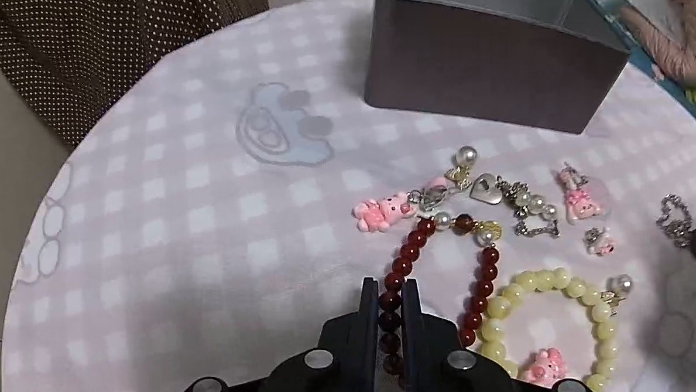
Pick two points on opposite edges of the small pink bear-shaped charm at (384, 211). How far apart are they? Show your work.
Physical size ≈ 2.3 cm
Edges: (358, 221), (409, 203)
Size in the image = √((409 − 358)² + (221 − 203)²) = 54 px
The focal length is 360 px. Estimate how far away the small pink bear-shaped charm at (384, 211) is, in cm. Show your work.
Depth = focal length × physical size / size in the image = 360 × 2.3 / 54 = 15.3 cm
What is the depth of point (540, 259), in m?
0.154
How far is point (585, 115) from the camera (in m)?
0.192
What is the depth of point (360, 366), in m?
0.078
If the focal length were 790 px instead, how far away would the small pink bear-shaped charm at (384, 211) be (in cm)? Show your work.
Depth = focal length × physical size / size in the image = 790 × 2.3 / 54 = 33.6 cm
